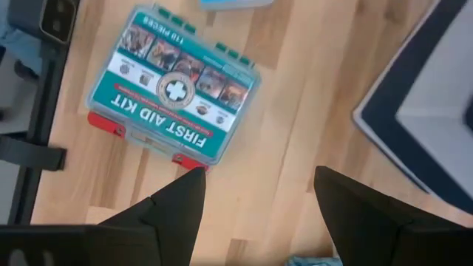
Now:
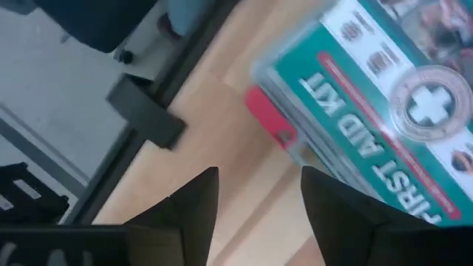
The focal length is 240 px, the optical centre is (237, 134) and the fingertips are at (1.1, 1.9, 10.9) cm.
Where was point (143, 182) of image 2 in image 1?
[53, 199]
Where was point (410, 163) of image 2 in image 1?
[181, 120]
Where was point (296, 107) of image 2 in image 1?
[117, 114]
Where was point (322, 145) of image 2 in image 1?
[142, 129]
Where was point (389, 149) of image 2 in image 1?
[169, 117]
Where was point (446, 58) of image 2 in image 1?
[173, 68]
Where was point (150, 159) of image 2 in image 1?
[50, 182]
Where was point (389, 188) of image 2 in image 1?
[178, 135]
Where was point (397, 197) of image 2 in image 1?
[183, 137]
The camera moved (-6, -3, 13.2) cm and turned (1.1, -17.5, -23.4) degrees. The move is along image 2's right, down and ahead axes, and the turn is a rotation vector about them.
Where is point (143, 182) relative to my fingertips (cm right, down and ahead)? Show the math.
Match in image 1: (53, 199)
Lens distortion: small
Corrected for the turn = (53, 199) rotated by (-1.1, 17.5, 23.4) degrees = (139, 140)
Disparity in y = 140 − 182 = -42 px
Pixels from centre = 140 − 134 = 6 px
Depth = (focal length × move down − pixels from centre × move ahead) / disparity = (240 × (-3) − 6 × 13.2) / (-42) = (-720 − 79.2) / (-42) = -799.2 / (-42) = 19.0 cm
Right of the camera = (x − centre x) × depth / focal length = (143 − 237) × 19.0 / 240 = -7.4 cm
Down from the camera = (y − centre y) × depth / focal length = (182 − 134) × 19.0 / 240 = 3.8 cm
From the fingertips = (right, down, depth) − fingertips = (-7.4, 3.8, 19.0) − (1.1, 1.9, 10.9) = (-8.5, 1.9, 8.1) cm
Between the fingers? no
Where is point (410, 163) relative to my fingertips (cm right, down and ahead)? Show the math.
Match in image 1: (181, 120)
Lens distortion: small
Corrected for the turn = (181, 120) rotated by (-1.1, 17.5, 23.4) degrees = (262, 119)
Disparity in x = 262 − 410 = -148 px
Pixels from centre = 262 − 237 = 25 px
Depth = (focal length × move right − pixels from centre × move ahead) / disparity = (240 × (-6) − 25 × 13.2) / (-148) = (-1440 − 330) / (-148) = -1770 / (-148) = 12.0 cm
Right of the camera ≈ 8.8 cm
Down from the camera ≈ 1.5 cm
From the fingertips = (right, down, depth) − fingertips = (8.8, 1.5, 12.0) − (1.1, 1.9, 10.9) = (7.7, -0.4, 1.1) cm
Between the fingers? no
